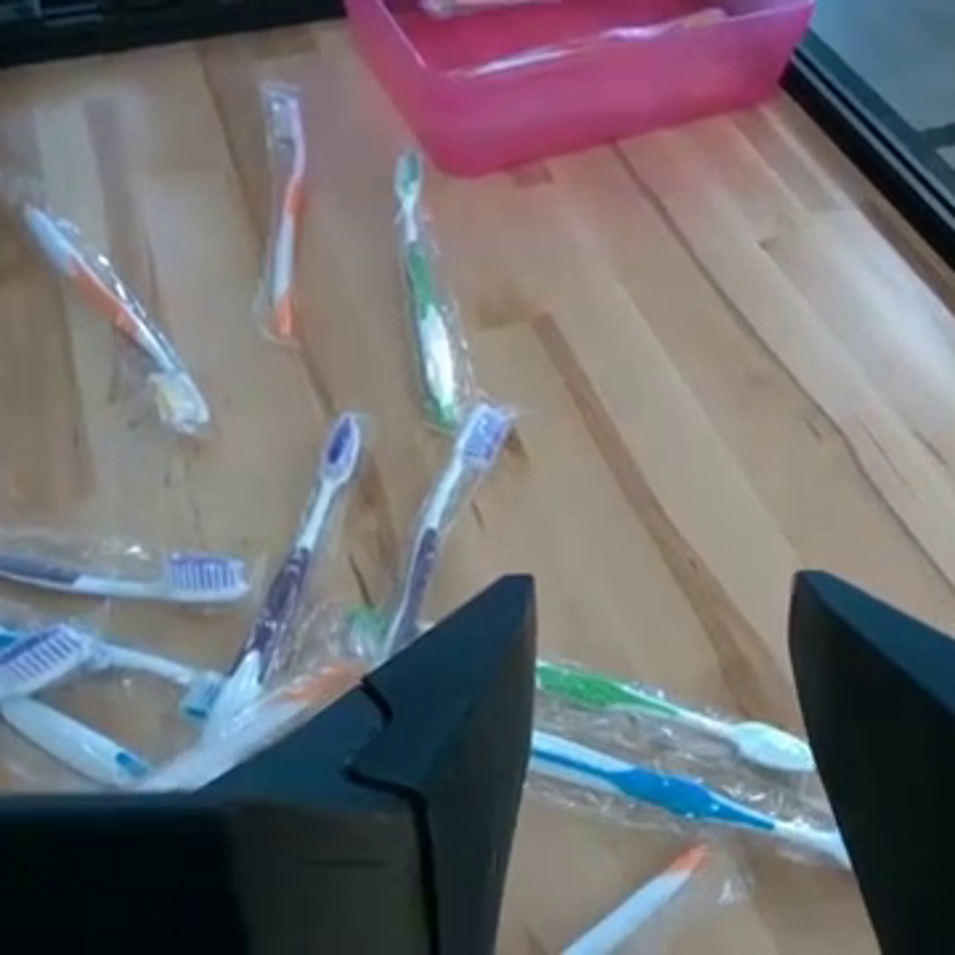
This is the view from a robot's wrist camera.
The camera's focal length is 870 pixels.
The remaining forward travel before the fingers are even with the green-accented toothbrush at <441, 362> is thirty centimetres.
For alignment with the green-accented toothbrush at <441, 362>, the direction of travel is left.
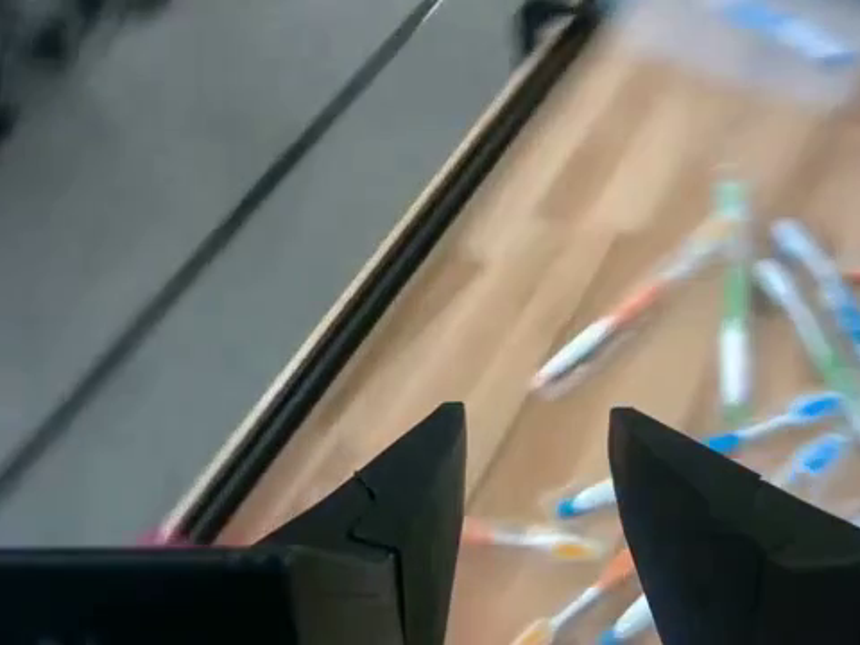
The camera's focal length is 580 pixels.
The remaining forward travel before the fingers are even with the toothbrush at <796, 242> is thirty centimetres.
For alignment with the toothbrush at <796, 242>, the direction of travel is right.
